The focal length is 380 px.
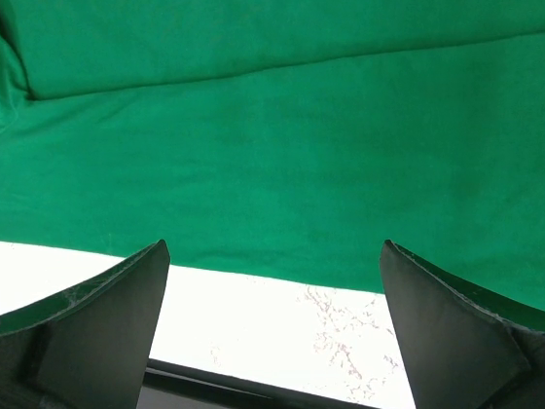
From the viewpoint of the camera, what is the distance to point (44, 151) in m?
0.30

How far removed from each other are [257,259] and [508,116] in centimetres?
17.0

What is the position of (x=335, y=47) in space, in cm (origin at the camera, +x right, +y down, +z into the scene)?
(3.3, -8.3, 20.0)

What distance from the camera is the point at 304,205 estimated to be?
237 millimetres

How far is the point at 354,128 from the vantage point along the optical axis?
21.0 centimetres

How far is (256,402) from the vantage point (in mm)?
313

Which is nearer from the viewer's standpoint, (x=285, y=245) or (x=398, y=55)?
(x=398, y=55)

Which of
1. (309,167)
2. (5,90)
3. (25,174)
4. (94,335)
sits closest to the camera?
(94,335)

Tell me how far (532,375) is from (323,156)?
0.560 ft

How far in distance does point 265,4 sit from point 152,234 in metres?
0.18

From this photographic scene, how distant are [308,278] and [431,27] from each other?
16.3cm

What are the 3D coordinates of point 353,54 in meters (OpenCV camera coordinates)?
(0.043, -0.079, 0.198)

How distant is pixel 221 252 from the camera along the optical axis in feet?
0.89

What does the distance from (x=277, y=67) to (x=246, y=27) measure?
0.03 metres

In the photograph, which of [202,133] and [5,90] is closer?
[202,133]

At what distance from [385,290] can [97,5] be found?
0.793ft

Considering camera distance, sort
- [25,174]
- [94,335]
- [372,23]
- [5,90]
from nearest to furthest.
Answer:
[94,335], [372,23], [5,90], [25,174]

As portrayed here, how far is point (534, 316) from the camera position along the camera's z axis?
0.254 ft

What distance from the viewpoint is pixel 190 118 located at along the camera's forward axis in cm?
24.4

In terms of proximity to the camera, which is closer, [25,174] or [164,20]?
[164,20]

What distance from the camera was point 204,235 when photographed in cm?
27.1

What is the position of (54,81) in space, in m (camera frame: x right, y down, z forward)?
(-0.157, -0.089, 0.273)

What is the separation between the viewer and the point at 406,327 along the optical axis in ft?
0.40
